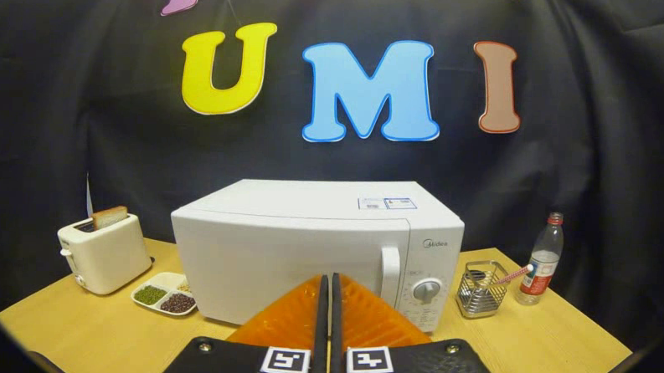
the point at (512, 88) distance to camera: 59 cm
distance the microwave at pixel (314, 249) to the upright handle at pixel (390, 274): 10 cm
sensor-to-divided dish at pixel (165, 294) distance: 46 cm
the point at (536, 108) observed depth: 59 cm
